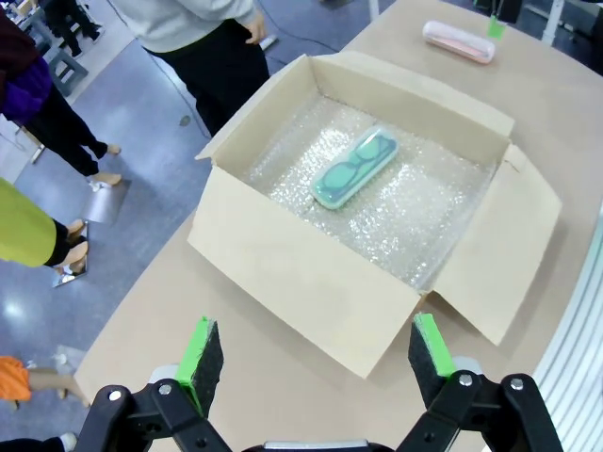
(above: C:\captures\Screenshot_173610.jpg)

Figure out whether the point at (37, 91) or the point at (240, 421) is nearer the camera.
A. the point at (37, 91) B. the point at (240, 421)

B.

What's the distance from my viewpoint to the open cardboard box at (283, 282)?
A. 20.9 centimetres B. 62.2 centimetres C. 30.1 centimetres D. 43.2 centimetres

D.

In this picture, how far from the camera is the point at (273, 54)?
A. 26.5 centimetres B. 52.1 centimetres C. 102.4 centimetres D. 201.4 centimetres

D.

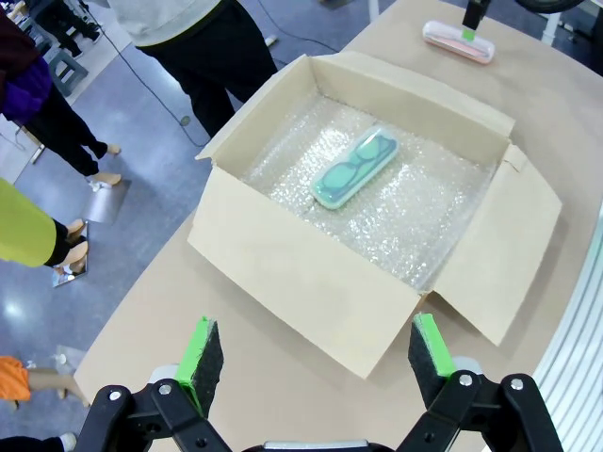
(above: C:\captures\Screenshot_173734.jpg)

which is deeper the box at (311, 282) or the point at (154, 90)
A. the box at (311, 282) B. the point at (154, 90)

B.

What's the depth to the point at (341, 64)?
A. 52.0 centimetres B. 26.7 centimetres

A.

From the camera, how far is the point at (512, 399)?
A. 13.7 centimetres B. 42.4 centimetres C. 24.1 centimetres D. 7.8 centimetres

D.

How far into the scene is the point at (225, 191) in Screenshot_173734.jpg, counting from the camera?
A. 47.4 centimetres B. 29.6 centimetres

A.

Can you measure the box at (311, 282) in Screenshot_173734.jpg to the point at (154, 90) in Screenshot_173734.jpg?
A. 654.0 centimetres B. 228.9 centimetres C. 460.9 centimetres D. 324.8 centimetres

B.

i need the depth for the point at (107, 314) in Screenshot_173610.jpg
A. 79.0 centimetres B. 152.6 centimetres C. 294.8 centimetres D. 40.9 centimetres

B.

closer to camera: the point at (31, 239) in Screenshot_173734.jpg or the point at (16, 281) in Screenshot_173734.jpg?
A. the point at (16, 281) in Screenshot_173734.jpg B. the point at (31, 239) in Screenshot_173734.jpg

B.

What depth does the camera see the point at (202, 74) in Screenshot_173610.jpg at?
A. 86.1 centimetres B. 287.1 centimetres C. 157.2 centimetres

A.

